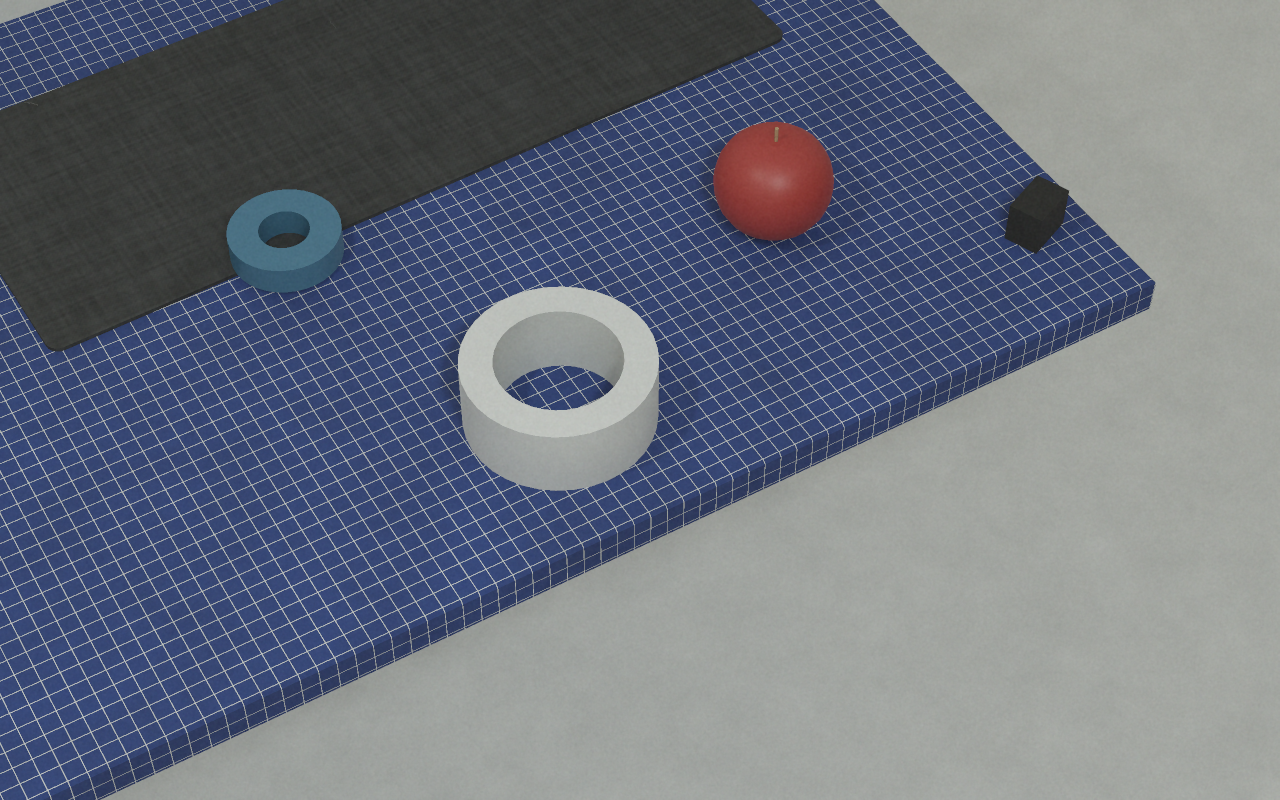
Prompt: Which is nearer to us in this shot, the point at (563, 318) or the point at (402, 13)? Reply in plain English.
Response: In the depth comparison of the point at (563, 318) and the point at (402, 13), the closer one is the point at (563, 318).

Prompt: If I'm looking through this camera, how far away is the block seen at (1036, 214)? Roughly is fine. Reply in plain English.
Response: The camera is separated from the block seen at (1036, 214) by 1.5 m.

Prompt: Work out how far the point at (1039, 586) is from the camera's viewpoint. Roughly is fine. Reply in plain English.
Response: The point at (1039, 586) is at a depth of 2.3 m.

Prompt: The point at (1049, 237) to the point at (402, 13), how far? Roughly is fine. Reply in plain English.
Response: The distance of the point at (1049, 237) from the point at (402, 13) is about 0.5 m.

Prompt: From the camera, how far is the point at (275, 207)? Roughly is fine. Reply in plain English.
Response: From the look of it, the point at (275, 207) is 1.5 m from the camera.

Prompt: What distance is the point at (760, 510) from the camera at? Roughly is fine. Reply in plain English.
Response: Looking through the camera, the point at (760, 510) is about 2.3 m away.

